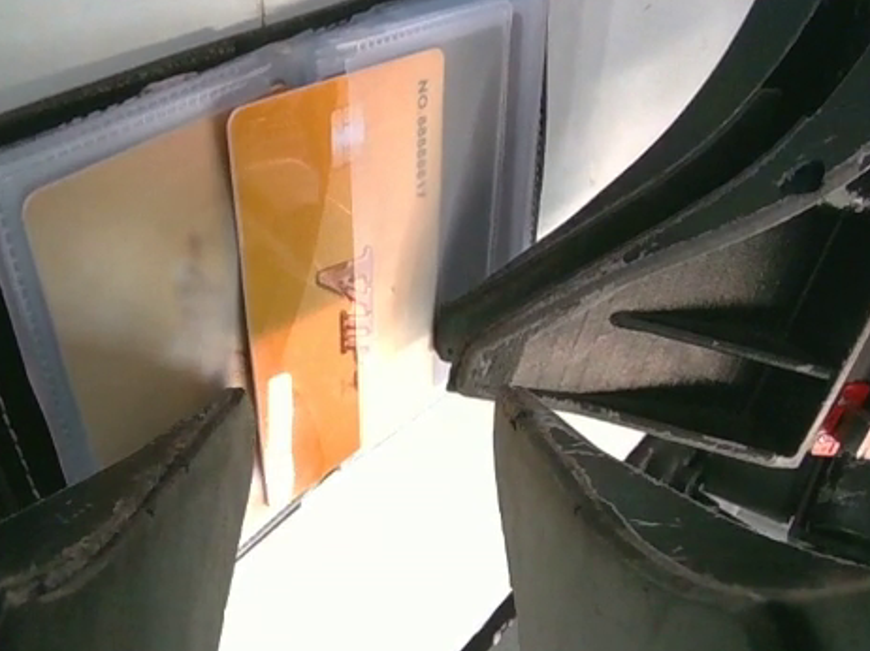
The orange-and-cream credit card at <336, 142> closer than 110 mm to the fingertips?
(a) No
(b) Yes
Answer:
(b) Yes
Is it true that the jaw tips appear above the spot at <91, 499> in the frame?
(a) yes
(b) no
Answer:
(a) yes
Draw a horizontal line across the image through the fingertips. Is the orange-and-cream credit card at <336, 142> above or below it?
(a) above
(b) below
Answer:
(a) above
